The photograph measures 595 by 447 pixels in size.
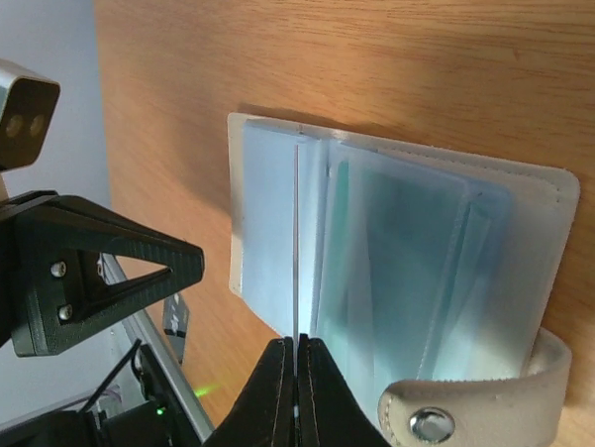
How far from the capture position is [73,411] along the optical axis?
36.5 centimetres

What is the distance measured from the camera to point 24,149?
0.560ft

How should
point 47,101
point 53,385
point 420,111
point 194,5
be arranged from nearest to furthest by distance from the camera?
point 420,111
point 47,101
point 194,5
point 53,385

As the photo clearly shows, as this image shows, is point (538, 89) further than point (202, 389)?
No

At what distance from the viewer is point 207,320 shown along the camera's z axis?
299 millimetres

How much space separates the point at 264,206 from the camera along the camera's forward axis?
18.5 centimetres

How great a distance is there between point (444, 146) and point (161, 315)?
0.363 metres

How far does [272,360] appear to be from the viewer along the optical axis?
8.0 centimetres

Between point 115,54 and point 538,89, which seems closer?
point 538,89

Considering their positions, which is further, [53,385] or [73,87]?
[53,385]

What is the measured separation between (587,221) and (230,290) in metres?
0.204

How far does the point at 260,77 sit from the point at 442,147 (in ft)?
0.337

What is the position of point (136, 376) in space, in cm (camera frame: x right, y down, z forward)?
(-20.0, 18.9, 47.8)

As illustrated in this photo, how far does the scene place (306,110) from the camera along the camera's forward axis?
0.530 feet

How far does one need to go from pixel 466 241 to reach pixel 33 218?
16.6cm

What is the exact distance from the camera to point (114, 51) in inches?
14.85

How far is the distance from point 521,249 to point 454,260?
0.053 feet

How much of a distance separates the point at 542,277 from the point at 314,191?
3.19 inches

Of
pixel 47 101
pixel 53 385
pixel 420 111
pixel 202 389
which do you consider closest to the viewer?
pixel 420 111

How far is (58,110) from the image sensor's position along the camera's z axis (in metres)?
0.496

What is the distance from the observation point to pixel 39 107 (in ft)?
0.553

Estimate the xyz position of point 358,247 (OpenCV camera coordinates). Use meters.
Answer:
(0.021, 0.008, 0.135)

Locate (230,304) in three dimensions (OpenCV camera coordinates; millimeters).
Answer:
(-45, 54, 259)
